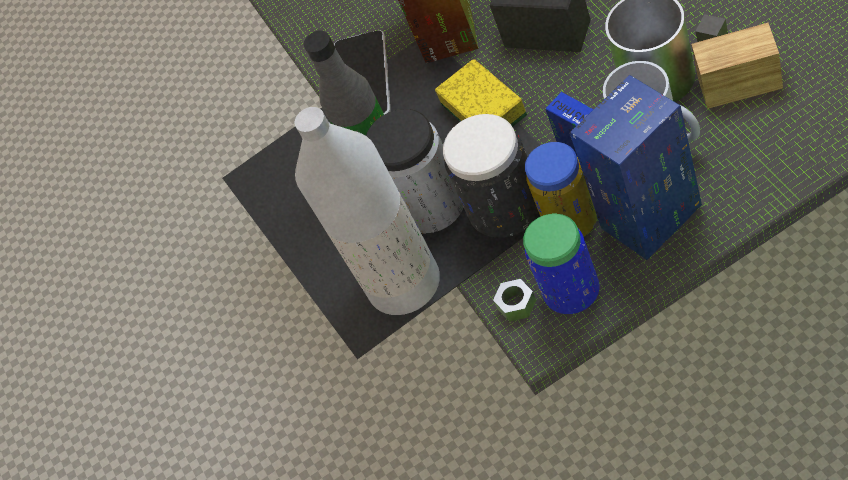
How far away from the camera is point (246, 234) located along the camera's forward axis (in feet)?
8.58

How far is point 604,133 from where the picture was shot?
1.39 m

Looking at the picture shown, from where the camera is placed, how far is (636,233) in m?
1.47

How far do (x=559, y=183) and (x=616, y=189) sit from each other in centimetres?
6.7

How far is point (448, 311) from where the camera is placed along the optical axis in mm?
2395

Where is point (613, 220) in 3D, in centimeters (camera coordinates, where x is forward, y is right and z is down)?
(150.0, 20.5, -2.1)

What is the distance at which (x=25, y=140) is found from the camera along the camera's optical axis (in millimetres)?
2922

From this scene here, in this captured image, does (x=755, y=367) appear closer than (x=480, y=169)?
No

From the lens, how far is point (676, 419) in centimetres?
216.9

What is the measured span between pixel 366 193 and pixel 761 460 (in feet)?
3.23

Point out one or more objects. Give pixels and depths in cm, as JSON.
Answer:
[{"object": "block", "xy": [738, 65], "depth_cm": 154.2}, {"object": "jar", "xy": [417, 167], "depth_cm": 151.1}]

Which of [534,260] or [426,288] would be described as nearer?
[534,260]

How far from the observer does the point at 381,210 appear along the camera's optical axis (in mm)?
1417

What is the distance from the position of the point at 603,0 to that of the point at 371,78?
307 millimetres

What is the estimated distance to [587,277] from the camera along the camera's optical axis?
146.0 centimetres

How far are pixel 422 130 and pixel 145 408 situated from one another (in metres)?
1.15

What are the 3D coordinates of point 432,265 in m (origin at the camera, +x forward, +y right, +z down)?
(1.551, 0.010, 0.029)

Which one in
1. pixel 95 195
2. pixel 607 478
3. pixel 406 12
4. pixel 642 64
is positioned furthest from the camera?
pixel 95 195
